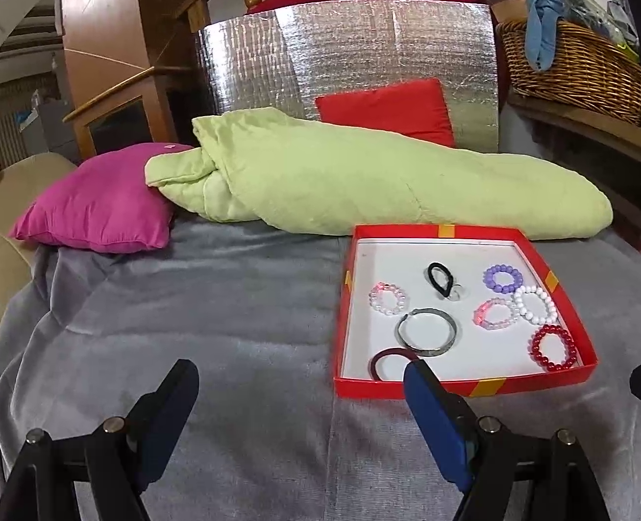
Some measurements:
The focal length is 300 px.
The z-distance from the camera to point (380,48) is 79.0 cm.
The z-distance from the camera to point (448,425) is 7.3 cm.
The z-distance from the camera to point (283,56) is 83.0 cm.
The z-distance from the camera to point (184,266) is 50.2 cm.
